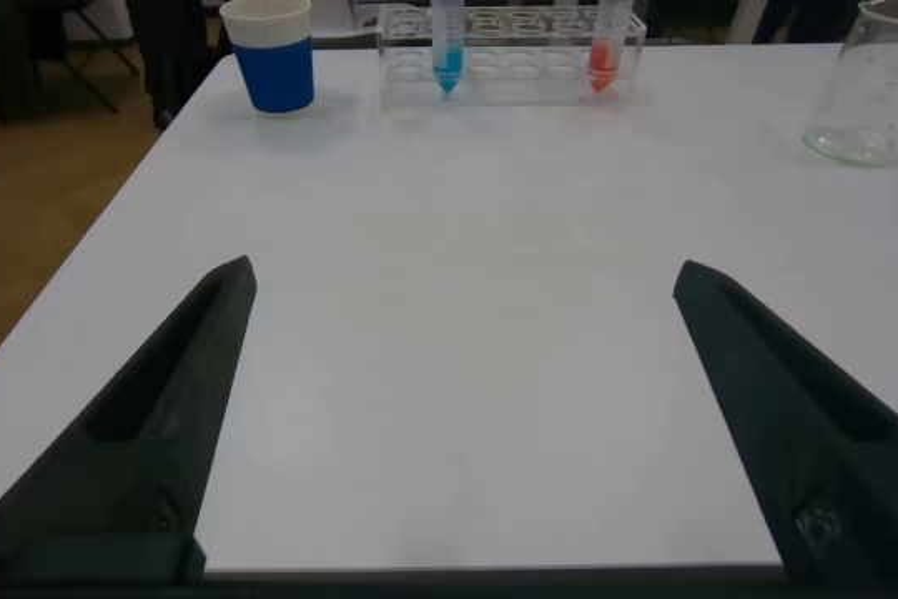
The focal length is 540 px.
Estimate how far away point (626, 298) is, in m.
0.323
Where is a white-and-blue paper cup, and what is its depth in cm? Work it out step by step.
Position in the image: (268, 24)
Endpoints: (236, 57), (311, 55)
Size in pixels = √((311 - 236)² + (57 - 55)²) = 75 px
True size ≈ 6.4 cm
Depth = focal length × true size / size in pixels = 540 × 6.4 / 75 = 46.1 cm
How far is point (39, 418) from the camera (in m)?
0.265
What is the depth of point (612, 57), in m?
0.499
